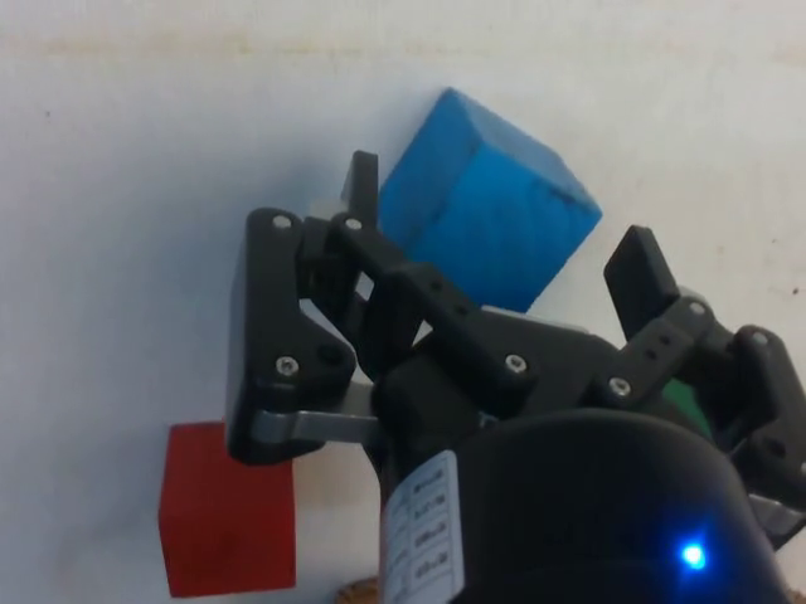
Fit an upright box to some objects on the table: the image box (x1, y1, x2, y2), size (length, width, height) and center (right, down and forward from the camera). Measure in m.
- blue cube: [379, 89, 601, 312], [0.047, 0.045, 0.058], [0.025, -0.035, 0.252] m

